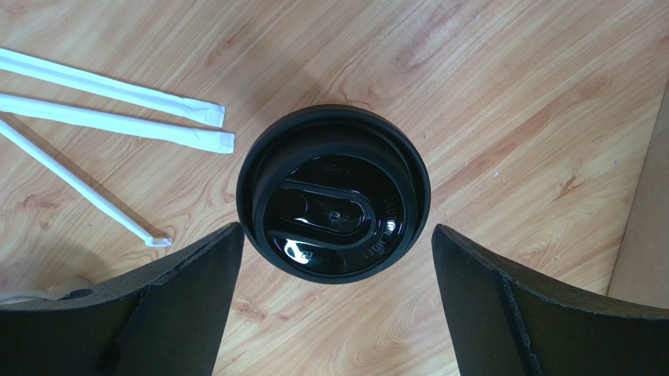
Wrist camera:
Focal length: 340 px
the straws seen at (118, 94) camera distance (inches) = 8.6
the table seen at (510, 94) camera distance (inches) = 9.0
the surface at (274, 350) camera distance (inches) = 12.9
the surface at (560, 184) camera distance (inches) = 10.2
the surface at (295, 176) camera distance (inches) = 5.4
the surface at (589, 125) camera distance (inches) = 9.4
